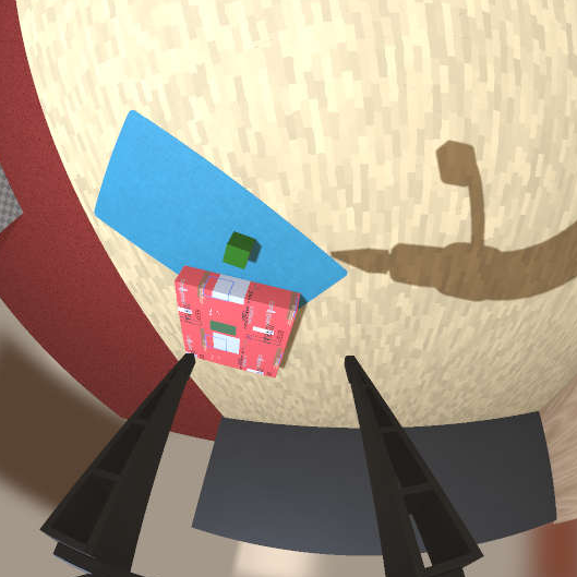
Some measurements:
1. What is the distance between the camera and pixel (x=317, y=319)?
Roughly 49.2cm
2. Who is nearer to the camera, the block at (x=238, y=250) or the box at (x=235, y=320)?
The block
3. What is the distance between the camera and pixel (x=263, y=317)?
Roughly 44.6cm
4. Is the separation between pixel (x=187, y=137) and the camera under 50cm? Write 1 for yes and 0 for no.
1
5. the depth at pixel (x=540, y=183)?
Roughly 25.5cm
